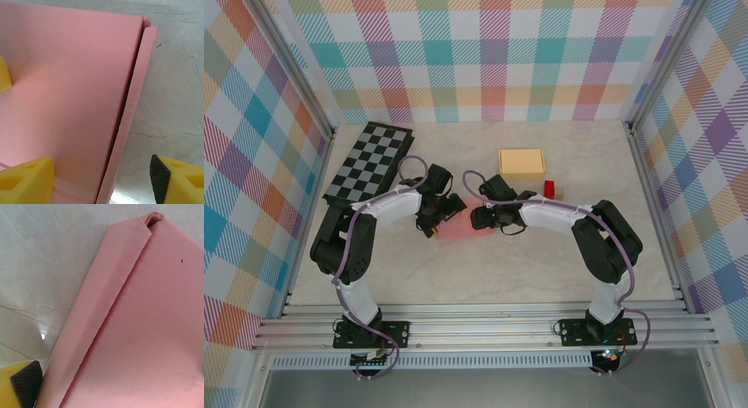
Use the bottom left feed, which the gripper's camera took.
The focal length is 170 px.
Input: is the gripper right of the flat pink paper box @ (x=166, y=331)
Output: No.
